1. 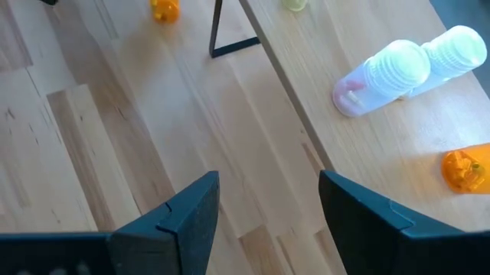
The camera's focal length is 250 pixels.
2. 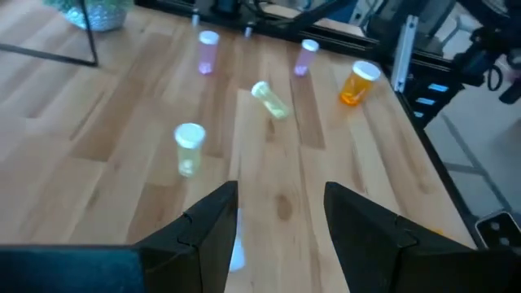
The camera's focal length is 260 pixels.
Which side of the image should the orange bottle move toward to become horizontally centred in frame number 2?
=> left
